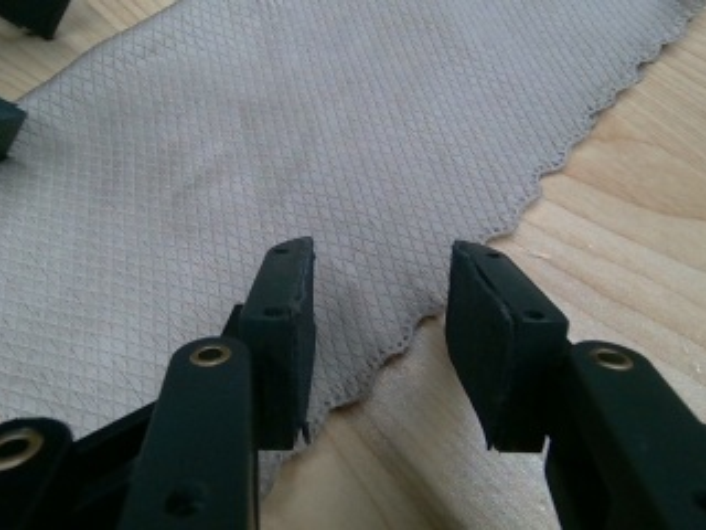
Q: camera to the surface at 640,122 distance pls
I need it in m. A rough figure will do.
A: 0.14 m
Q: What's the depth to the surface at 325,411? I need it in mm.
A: 103 mm
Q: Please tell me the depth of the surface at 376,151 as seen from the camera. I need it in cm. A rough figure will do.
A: 14 cm
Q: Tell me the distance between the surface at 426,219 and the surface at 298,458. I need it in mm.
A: 66 mm
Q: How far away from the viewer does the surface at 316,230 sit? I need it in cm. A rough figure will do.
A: 12 cm
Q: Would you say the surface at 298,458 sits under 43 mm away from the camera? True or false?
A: false
